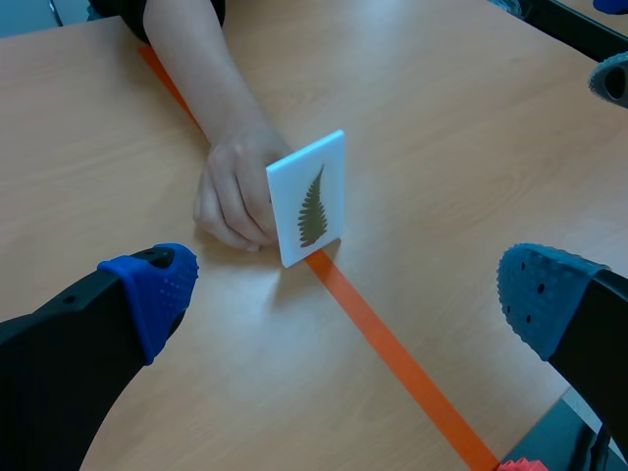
What's the depth of the spot at <347, 243> in this frame, in inches?
13.4
Need depth of the spot at <487, 236> from the camera. I need it in inches.
14.2
From where the camera stands, is the spot at <287, 427> or the spot at <456, 131> closer?
spot at <287, 427>
For this image, determine the depth of the spot at <170, 107>. I need it in inches.
16.3
In this picture, how far from the camera is the spot at <281, 168>, in inches?
9.3
